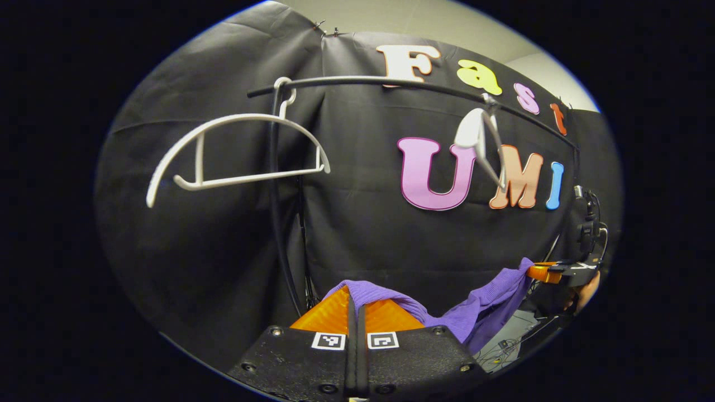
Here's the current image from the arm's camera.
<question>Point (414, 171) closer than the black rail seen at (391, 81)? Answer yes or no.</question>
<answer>no</answer>
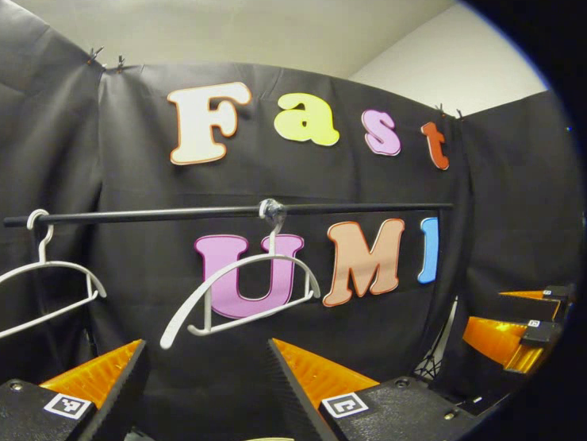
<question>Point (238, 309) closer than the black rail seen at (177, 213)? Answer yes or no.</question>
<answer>no</answer>
